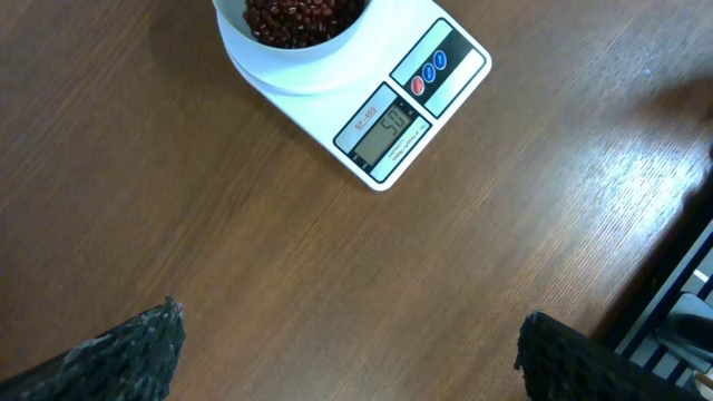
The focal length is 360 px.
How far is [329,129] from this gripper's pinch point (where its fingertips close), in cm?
22.7

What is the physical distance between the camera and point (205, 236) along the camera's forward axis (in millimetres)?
322

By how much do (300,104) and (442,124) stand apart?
0.398ft

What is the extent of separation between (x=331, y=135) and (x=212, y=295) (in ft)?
0.579

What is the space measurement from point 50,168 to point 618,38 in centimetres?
53.0

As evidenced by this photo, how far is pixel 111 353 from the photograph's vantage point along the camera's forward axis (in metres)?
0.068

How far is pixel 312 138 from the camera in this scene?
0.324 m

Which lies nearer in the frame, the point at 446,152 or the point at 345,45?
the point at 345,45

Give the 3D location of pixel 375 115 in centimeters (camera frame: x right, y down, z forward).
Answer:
(1.6, -7.2, 30.3)

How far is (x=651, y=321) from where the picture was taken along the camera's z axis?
0.966 feet

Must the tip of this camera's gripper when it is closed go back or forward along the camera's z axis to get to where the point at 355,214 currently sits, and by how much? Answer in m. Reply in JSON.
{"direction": "forward", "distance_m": 0.225}

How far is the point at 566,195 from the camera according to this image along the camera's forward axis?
1.042 ft

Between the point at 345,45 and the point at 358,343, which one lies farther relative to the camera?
the point at 358,343

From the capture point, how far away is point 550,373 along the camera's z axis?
0.279 ft

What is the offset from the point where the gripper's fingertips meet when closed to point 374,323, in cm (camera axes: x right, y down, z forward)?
(1.6, 7.4, 22.1)

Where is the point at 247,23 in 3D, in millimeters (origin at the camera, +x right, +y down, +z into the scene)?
(-85, -138, 279)

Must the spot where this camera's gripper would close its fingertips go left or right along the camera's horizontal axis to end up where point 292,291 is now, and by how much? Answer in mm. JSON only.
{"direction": "left", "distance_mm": 56}

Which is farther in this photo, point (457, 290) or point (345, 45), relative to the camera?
point (457, 290)

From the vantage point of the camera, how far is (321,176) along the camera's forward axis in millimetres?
322

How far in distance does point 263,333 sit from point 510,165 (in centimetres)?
26.4

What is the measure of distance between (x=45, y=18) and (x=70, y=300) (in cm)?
26.2

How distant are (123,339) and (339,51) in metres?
0.261

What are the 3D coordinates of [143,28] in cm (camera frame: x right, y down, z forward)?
(-19.9, -16.0, 33.2)

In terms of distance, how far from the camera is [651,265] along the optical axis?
1.031 ft

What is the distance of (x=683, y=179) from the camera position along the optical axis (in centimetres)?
31.6
